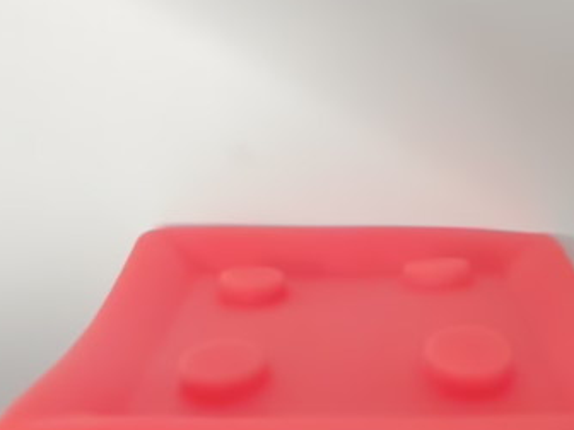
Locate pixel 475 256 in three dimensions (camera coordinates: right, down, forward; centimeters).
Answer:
(2.3, 0.5, 10.2)

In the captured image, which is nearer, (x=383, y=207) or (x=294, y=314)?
(x=294, y=314)

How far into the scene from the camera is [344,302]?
0.092 m

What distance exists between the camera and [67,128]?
113mm

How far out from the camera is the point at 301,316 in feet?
0.290

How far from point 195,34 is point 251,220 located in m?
0.025

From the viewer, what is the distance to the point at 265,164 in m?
0.112

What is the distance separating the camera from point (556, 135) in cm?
10.7

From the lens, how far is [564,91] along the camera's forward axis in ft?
0.346

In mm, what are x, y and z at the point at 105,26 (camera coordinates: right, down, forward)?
(-22, -23, 109)

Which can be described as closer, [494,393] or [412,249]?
[494,393]

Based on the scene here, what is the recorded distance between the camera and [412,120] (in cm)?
10.8

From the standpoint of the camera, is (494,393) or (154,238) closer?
(494,393)

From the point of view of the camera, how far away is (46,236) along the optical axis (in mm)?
117

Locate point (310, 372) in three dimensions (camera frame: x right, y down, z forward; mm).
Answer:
(2, 14, 76)

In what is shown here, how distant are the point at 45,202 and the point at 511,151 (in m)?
0.061

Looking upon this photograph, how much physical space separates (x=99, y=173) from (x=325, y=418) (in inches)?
2.30

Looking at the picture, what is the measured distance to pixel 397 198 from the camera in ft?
0.366

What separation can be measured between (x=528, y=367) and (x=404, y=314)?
16mm
